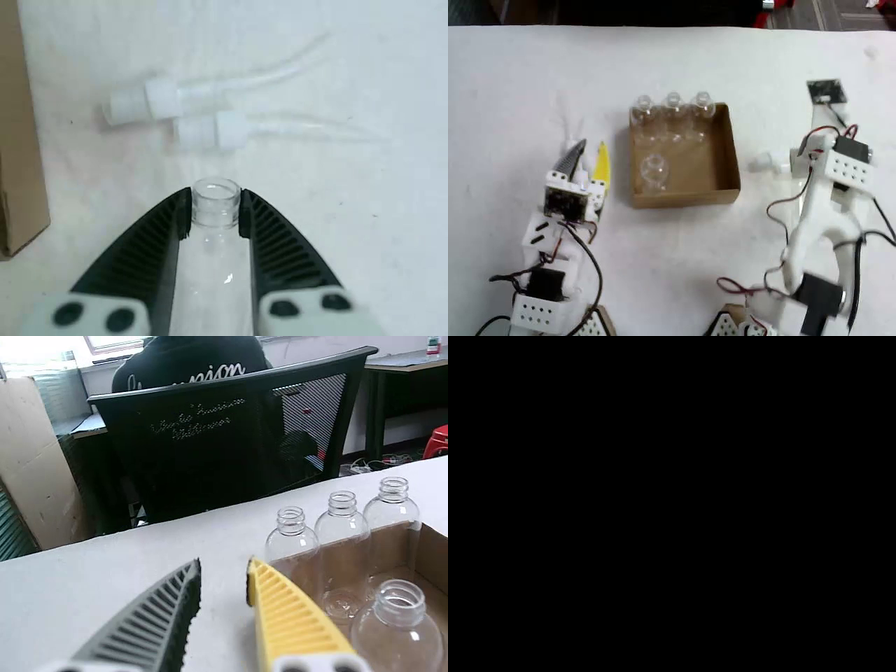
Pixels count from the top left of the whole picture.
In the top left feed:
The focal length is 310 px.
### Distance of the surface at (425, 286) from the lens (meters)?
0.233 m

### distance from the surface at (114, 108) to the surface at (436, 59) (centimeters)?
21.6 cm

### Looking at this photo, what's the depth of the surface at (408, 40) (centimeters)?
21.2 cm

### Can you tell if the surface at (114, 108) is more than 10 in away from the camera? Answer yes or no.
no

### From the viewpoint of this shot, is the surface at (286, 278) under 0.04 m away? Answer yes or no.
no

